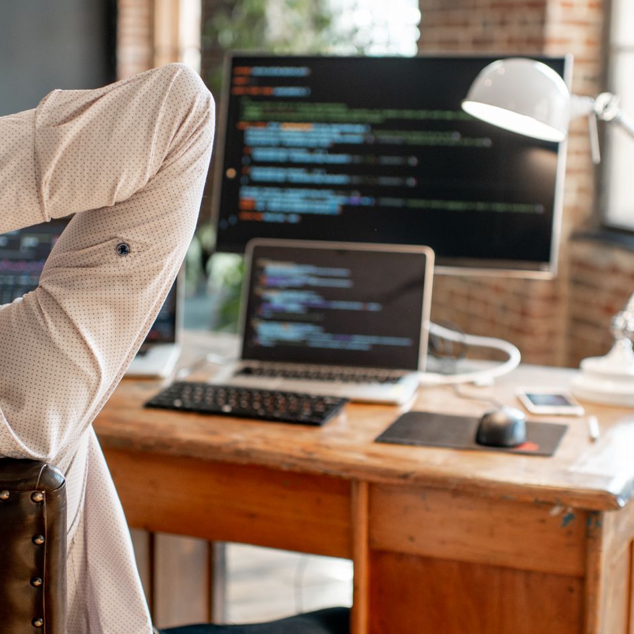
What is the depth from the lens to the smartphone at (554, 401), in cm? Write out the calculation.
Edges: (519, 401), (579, 403)
True span across the line of sight: about 10.2 cm
Span in pixels = sqrt((579 - 519)^2 + (403 - 401)^2) = 60 px
Focal length: about 1140 px
Depth = focal length * true span / span in pixels = 1140 * 10.2 / 60 = 193.8 cm
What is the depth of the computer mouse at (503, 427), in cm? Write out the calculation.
Edges: (476, 427), (526, 427)
True span across the line of sight: about 7.2 cm
Span in pixels = 526 - 476 = 50 px
Depth = focal length * true span / span in pixels = 1140 * 7.2 / 50 = 164.2 cm
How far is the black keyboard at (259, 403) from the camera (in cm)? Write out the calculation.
Edges: (157, 393), (337, 412)
True span across the line of sight: about 29.4 cm
Span in pixels = sqrt((337 - 157)^2 + (412 - 393)^2) = 181 px
Depth = focal length * true span / span in pixels = 1140 * 29.4 / 181 = 185.2 cm
